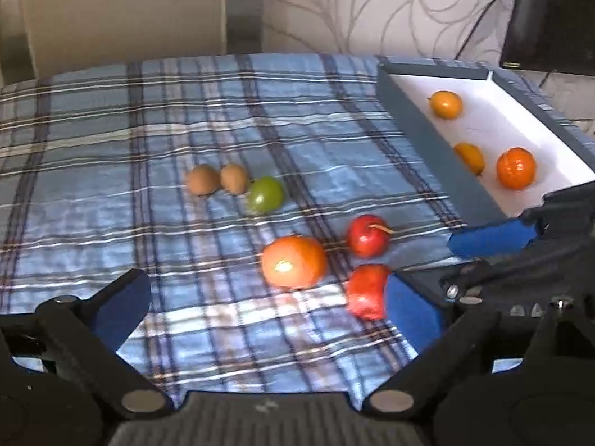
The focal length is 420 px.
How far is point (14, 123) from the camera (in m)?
0.390
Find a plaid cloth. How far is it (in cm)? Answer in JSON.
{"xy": [44, 173], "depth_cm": 34.1}
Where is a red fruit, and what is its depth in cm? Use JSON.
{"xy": [367, 299], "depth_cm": 22.9}
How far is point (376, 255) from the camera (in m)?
0.282
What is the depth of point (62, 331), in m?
0.078
